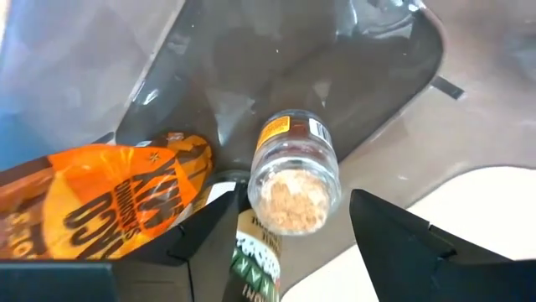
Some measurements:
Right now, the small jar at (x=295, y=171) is 0.7 in from the gripper tips.
